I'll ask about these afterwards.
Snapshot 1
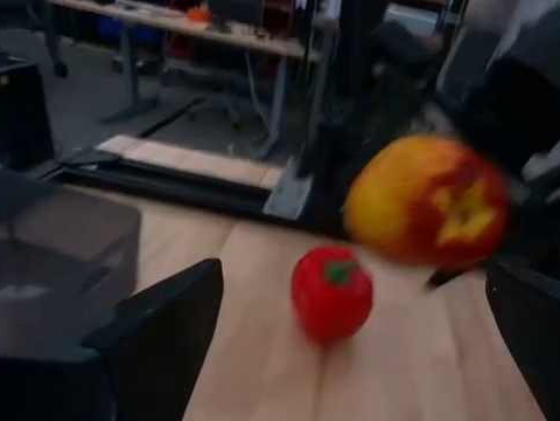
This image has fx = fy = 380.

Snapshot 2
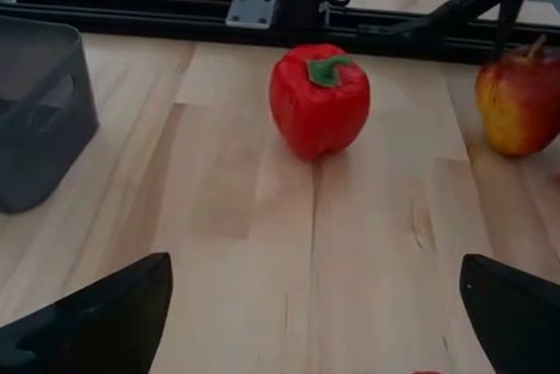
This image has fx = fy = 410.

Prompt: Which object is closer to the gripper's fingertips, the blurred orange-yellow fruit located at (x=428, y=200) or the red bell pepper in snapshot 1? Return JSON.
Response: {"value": "blurred orange-yellow fruit"}

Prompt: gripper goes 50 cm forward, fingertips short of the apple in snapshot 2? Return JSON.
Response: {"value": false}

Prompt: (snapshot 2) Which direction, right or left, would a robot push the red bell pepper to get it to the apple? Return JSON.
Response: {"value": "right"}

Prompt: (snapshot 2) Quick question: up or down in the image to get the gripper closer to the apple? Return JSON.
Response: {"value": "up"}

